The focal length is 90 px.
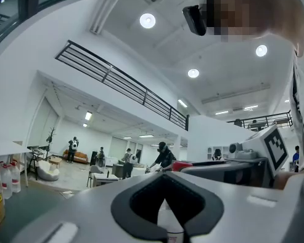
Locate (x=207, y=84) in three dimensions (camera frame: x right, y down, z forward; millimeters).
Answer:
(3432, -2417, 5080)

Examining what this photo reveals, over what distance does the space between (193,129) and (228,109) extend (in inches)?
185.49

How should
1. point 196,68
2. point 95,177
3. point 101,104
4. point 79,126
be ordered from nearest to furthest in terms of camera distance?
point 95,177 → point 101,104 → point 196,68 → point 79,126

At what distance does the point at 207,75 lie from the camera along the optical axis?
4555mm

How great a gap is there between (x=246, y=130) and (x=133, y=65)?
5.603 metres

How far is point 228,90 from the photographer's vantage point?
485.3 cm

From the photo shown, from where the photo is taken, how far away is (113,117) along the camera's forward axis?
12.485 ft

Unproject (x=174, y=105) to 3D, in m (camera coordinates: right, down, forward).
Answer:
(1.265, -0.912, 5.048)

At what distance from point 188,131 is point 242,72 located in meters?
4.693

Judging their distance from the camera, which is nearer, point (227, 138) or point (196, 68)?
point (227, 138)

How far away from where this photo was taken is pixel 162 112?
414.5 cm

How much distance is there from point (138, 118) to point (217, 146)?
3.665 m

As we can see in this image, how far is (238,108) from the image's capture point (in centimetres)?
571.2

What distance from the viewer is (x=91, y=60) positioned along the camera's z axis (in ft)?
7.788

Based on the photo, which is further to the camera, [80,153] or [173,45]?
[80,153]

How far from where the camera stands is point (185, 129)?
205.94 inches

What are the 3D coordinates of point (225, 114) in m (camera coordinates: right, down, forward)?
(6.565, -0.684, 6.830)

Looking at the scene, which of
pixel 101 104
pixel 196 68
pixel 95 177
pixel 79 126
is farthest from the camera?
pixel 79 126

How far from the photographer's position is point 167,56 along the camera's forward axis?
13.579 ft

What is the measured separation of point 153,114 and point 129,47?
2.963 metres

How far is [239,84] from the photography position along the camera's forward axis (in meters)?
4.076

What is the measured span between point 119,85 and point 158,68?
237.1 cm

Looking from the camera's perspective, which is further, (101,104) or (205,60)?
(205,60)
